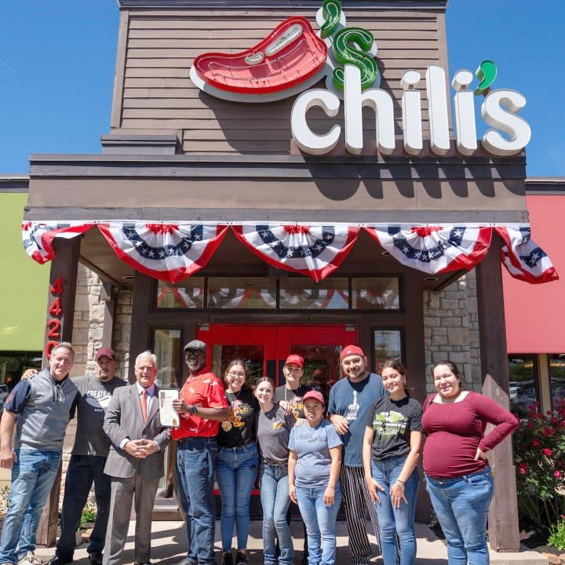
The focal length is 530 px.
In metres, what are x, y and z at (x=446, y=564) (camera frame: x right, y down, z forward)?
(1.56, 2.68, 5.07)

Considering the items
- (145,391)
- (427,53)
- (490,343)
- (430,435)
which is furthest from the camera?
(427,53)

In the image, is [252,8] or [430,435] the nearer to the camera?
[430,435]

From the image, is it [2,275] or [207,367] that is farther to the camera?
[2,275]

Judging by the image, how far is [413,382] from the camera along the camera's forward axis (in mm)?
7172

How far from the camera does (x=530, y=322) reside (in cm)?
877

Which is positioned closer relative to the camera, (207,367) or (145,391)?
(145,391)

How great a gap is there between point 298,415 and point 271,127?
5.01 meters

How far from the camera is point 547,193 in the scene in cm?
948

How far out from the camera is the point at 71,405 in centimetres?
498

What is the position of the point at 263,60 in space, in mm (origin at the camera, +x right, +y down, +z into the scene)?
(-304, -3515, 8414)

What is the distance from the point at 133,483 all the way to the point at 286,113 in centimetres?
594

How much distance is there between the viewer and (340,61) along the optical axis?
27.4 ft

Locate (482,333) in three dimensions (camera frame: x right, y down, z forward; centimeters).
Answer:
(221, 57, 587)

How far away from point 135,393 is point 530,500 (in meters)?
4.48

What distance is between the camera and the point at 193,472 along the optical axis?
464cm

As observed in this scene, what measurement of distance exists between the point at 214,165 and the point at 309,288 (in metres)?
2.37

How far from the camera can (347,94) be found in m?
6.15

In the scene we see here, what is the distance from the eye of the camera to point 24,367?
9.20 m

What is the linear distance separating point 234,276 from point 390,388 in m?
3.76

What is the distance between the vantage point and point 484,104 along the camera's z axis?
237 inches

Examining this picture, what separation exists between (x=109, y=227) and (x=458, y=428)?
4039mm

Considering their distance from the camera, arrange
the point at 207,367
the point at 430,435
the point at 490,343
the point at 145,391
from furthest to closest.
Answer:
the point at 207,367, the point at 490,343, the point at 145,391, the point at 430,435
